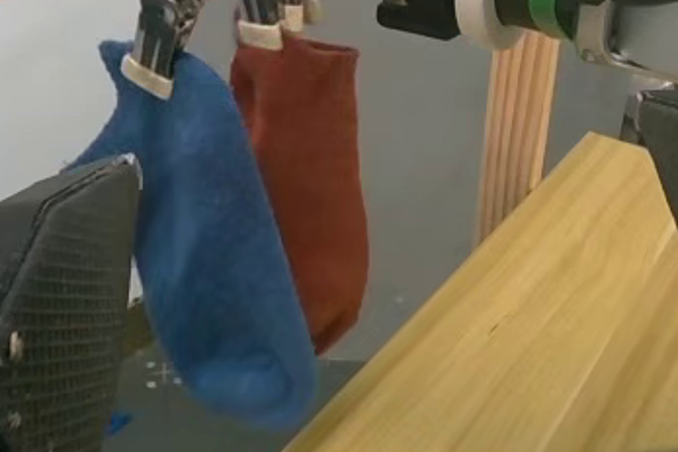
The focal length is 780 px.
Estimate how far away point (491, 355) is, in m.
0.45
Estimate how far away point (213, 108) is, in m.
0.27
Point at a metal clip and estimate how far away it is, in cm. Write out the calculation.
Location: (167, 12)
Endpoints: (140, 19), (189, 39)
Span in pixels = √((189 − 140)² + (39 − 19)²) = 53 px
True span ≈ 1.8 cm
Depth = focal length × true span / span in pixels = 780 × 1.8 / 53 = 26.5 cm
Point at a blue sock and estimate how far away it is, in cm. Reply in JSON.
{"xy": [184, 155], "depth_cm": 27.4}
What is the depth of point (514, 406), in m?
0.41
